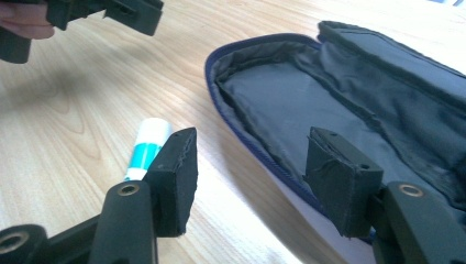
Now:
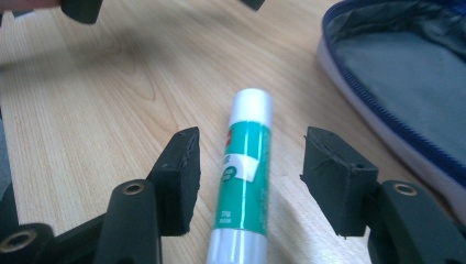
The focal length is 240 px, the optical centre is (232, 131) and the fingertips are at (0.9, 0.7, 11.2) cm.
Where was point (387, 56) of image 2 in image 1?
[267, 83]
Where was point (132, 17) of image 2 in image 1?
[68, 60]
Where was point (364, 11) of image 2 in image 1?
[244, 51]
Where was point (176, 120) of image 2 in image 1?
[99, 148]
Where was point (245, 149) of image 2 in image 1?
[142, 164]
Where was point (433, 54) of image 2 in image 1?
[300, 79]
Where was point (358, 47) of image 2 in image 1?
[246, 78]
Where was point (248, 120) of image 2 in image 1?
[148, 142]
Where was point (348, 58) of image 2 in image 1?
[237, 87]
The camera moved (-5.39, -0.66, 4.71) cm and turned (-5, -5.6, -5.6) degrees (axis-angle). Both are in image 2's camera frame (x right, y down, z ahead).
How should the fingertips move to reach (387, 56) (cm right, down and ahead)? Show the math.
Match in image 1: (267, 83)
Lens distortion: small
Corrected for the turn = (267, 83) rotated by (5, 5.6, 5.6) degrees = (298, 65)
Shift in x = 298 - 387 = -89 px
Pixels from centre = 298 - 232 = 66 px
Depth = (focal length * move right - pixels from centre * move ahead) / shift = (240 * (-5.39) - 66 * 4.71) / (-89) = (-1293.6 - 310.86) / (-89) = -1604.46 / (-89) = 18.0 cm
Right of the camera ≈ 11.8 cm
Down from the camera ≈ -5.7 cm
Offset = (right, down, depth) - fingertips = (11.8, -5.7, 18.0) - (0.9, 0.7, 11.2) = (10.9, -6.4, 6.8) cm
Would closing now pinch that exact spot? no
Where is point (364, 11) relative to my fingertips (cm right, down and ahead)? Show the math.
Match in image 1: (244, 51)
Lens distortion: small
Corrected for the turn = (244, 51) rotated by (5, 5.6, 5.6) degrees = (278, 29)
Shift in x = 278 - 364 = -86 px
Pixels from centre = 278 - 232 = 46 px
Depth = (focal length * move right - pixels from centre * move ahead) / shift = (240 * (-5.39) - 46 * 4.71) / (-86) = (-1293.6 - 216.66) / (-86) = -1510.26 / (-86) = 17.6 cm
Right of the camera ≈ 9.8 cm
Down from the camera ≈ -8.9 cm
Offset = (right, down, depth) - fingertips = (9.8, -8.9, 17.6) - (0.9, 0.7, 11.2) = (8.9, -9.6, 6.4) cm
Would closing now pinch that exact spot? no
